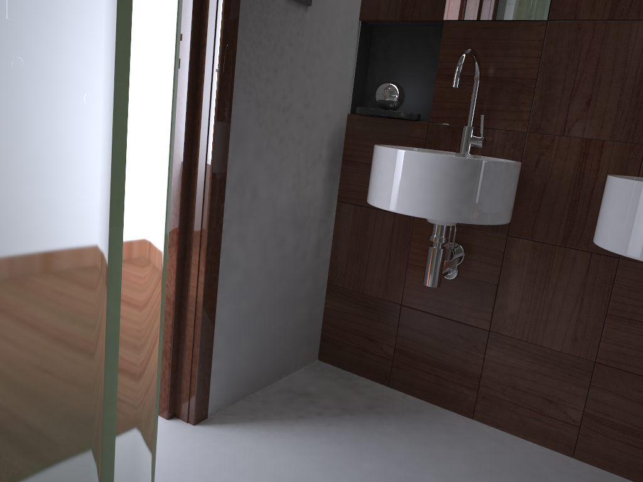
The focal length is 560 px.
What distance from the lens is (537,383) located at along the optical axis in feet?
5.70

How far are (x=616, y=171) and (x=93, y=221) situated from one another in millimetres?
1549

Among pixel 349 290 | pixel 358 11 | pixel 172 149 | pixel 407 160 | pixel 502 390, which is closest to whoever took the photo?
pixel 172 149

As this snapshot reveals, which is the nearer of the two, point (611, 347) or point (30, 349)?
point (30, 349)

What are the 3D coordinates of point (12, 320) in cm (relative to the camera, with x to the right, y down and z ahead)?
(-18, 5, 32)

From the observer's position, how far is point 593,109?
5.13 feet

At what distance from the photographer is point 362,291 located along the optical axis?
6.72ft

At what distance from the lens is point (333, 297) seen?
2118 millimetres

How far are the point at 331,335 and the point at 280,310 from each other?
0.32 metres

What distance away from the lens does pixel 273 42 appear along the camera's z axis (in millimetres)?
1585

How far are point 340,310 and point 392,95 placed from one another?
0.81m

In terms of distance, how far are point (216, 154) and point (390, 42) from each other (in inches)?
34.6

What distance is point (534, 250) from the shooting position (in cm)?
169

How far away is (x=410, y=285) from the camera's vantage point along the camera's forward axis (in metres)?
1.93

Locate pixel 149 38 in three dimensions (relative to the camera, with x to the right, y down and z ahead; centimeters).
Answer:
(-11, -13, 36)

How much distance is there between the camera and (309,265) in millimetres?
1998

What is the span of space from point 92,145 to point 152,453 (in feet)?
0.82

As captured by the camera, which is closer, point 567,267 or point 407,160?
point 407,160

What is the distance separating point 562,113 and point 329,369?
120cm

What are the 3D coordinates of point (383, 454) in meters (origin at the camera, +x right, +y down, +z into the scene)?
(0.18, 0.62, 1.61)

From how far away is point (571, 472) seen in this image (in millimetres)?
1631

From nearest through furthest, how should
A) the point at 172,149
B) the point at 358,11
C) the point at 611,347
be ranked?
the point at 172,149 < the point at 611,347 < the point at 358,11

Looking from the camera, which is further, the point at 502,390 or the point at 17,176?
the point at 502,390
